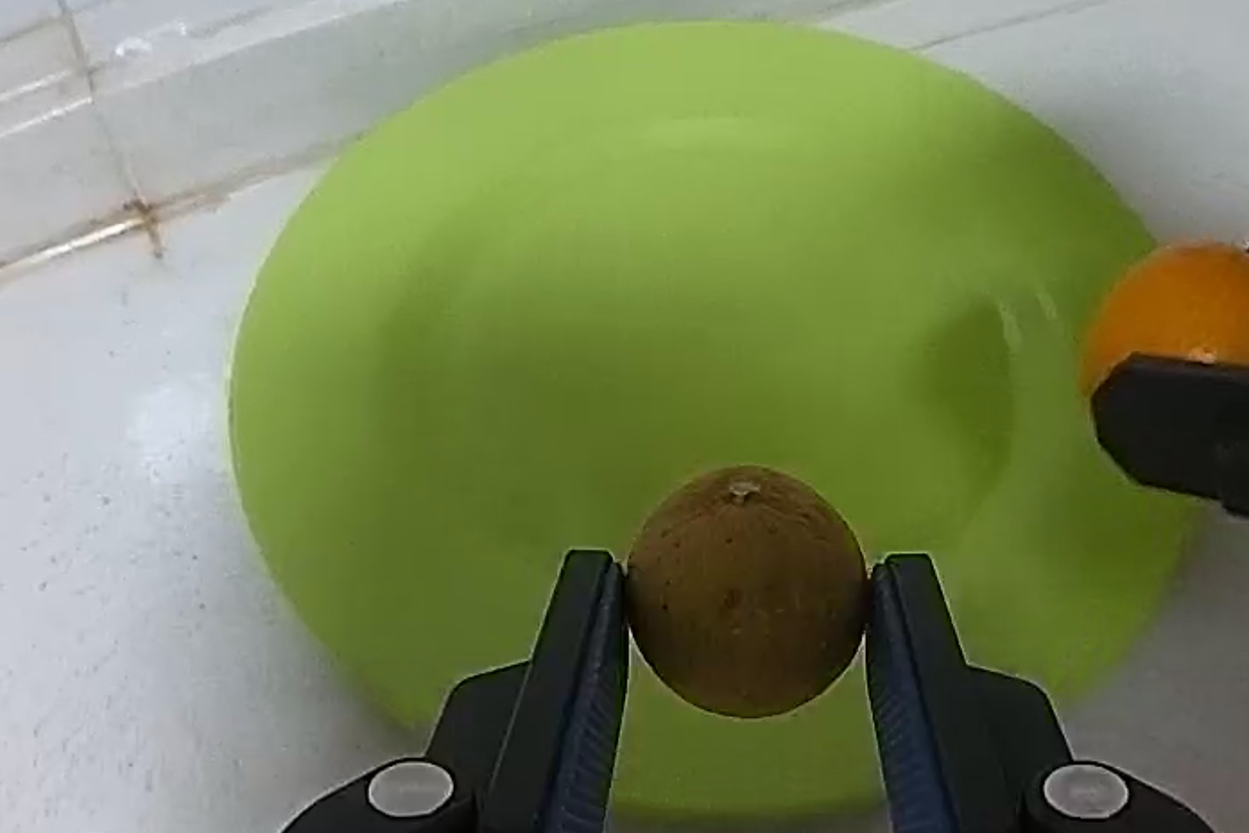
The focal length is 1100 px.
<question>Give me the width of the dull brown fruit @ (742, 565), please.</question>
<answer>2.6 centimeters</answer>
<question>depth from camera for the green plate</question>
<answer>26.8 centimeters</answer>
<question>What's the depth of the dull brown fruit @ (742, 565) in this frame?</question>
<answer>11.3 centimeters</answer>
